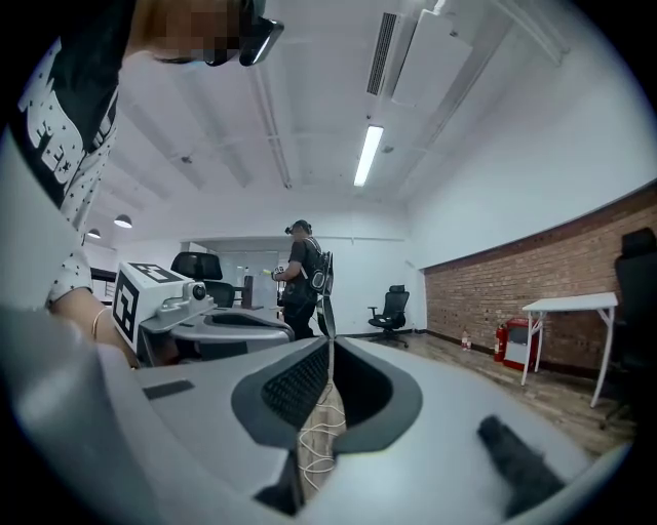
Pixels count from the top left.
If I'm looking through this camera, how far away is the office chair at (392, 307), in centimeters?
The depth is 288.0cm.
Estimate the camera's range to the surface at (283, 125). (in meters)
1.955m.
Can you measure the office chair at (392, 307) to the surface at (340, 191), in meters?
approx 2.913m
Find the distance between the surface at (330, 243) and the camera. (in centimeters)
That's 342.7cm.
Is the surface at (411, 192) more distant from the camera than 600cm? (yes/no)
no
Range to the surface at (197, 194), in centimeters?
Somewhere near 344.1cm.
